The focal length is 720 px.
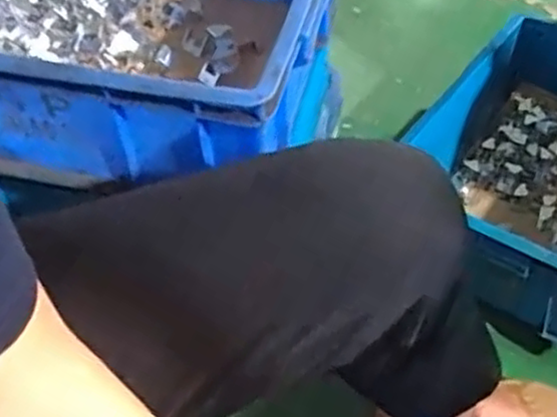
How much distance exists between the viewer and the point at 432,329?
0.462 m

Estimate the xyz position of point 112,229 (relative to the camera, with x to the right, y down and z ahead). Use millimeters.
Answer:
(-90, 10, 408)

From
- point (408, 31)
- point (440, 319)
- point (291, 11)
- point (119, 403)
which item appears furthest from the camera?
point (408, 31)

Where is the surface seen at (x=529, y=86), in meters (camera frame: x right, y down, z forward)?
(0.375, -0.182, 1.040)

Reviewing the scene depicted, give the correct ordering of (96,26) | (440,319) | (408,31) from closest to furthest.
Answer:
1. (440,319)
2. (96,26)
3. (408,31)

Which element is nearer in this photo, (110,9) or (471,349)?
(471,349)

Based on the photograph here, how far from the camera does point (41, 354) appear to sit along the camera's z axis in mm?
344

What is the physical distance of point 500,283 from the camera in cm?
80.2

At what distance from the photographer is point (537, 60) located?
1.004 meters

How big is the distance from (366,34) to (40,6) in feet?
2.067

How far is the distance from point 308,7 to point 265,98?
13.6 centimetres

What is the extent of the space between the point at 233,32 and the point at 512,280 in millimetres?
402

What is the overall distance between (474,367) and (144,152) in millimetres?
328

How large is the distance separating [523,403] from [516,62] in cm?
51.1

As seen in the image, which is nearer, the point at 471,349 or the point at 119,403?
the point at 119,403

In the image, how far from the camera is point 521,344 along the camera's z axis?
0.860 m

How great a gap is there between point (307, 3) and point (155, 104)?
159mm

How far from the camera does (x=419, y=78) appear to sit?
1.142m

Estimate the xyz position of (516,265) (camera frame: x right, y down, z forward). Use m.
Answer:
(0.249, 0.058, 0.749)

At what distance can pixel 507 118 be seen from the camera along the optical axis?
1038 mm

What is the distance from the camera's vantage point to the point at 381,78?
1.163 metres

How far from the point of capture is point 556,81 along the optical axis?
39.51 inches
